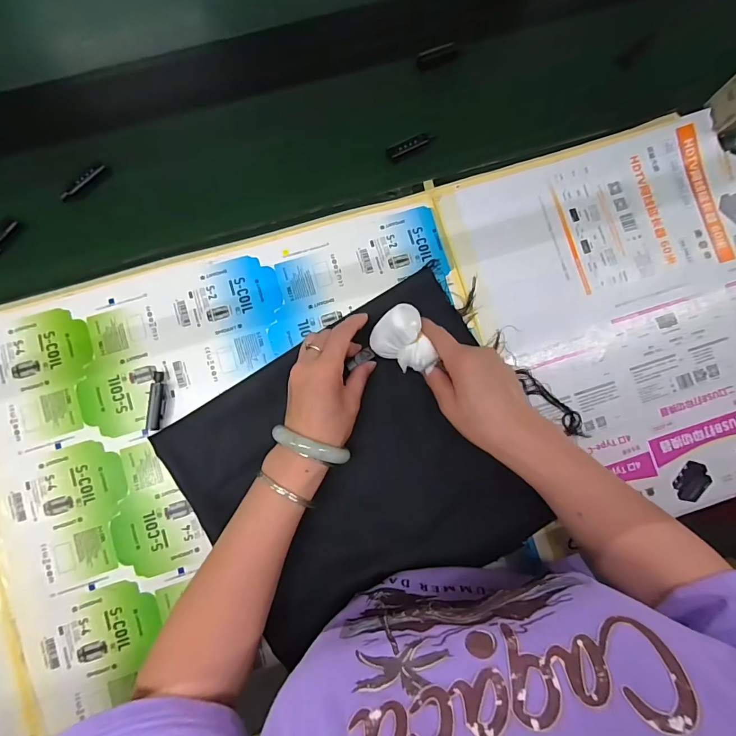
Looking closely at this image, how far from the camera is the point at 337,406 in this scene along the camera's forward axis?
33.8 cm

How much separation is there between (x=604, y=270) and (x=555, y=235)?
63mm

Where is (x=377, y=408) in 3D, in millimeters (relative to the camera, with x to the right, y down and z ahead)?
(9, 40, 393)

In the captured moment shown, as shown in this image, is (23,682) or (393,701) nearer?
(393,701)

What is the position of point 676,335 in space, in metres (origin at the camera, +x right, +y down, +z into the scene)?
(0.326, -0.034, 0.423)

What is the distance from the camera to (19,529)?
0.373 m

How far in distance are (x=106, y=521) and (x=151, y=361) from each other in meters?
0.156

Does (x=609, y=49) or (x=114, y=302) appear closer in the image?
(x=114, y=302)

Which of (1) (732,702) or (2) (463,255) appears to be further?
(2) (463,255)

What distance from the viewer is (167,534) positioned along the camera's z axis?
38.0 centimetres

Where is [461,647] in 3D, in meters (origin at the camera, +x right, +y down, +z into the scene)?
(0.055, 0.163, 0.234)

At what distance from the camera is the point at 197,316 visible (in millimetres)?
402

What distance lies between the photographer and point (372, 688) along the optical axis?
0.221 meters

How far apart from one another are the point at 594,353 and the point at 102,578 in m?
0.529

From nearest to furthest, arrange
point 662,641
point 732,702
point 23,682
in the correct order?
point 732,702 < point 662,641 < point 23,682

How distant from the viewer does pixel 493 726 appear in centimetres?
19.7

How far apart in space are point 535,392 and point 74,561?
47.2 cm

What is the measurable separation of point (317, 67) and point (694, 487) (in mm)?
641

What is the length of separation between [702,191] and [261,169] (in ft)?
1.717

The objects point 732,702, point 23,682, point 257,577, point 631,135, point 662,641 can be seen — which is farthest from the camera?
point 631,135

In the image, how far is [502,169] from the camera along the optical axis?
43.3 cm

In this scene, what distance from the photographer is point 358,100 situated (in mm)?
516

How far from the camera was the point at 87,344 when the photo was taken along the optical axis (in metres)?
0.395
